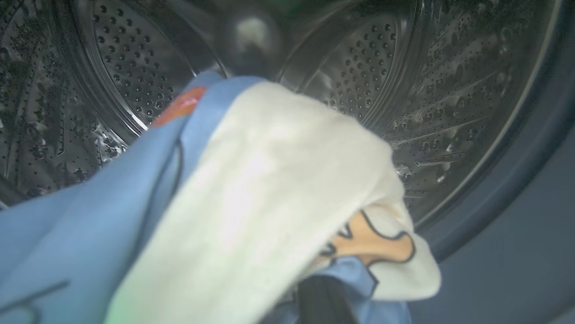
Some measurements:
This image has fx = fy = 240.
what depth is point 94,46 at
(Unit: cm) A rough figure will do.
Around 33 cm.

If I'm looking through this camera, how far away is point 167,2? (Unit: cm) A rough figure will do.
33 cm from the camera.

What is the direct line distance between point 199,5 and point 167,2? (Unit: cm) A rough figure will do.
The distance is about 4 cm.

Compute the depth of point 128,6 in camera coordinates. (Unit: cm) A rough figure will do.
32 cm, roughly.

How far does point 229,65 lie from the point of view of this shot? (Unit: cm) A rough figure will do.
37 cm or so.

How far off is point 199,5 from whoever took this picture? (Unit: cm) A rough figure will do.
Its depth is about 33 cm.

